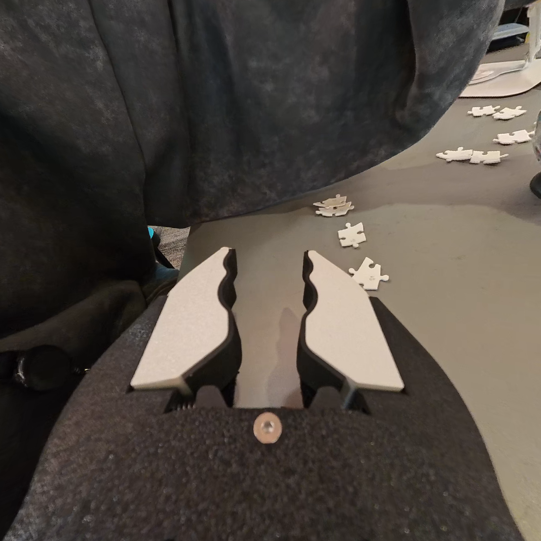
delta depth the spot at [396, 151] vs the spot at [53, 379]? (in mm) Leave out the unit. 54
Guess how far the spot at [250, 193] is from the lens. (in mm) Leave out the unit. 286
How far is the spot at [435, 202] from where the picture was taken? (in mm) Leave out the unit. 251
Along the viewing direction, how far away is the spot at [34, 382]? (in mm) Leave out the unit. 158
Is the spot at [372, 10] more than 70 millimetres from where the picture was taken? Yes
